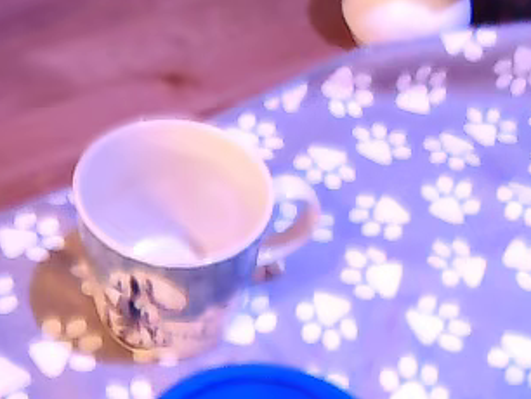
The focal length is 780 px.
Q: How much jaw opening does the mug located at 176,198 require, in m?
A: 0.087 metres
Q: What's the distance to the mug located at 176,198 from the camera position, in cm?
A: 37.2 centimetres
